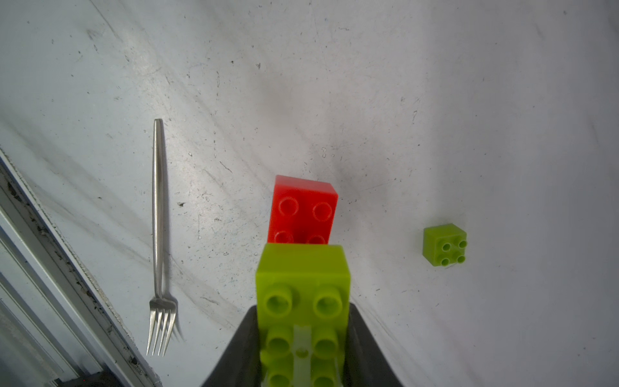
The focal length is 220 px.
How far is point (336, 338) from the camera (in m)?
0.08
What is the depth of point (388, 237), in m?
0.23
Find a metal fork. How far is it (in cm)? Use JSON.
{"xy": [162, 305], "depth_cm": 22.7}
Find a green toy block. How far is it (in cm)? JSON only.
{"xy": [301, 274], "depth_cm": 7.5}
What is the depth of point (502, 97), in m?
0.19
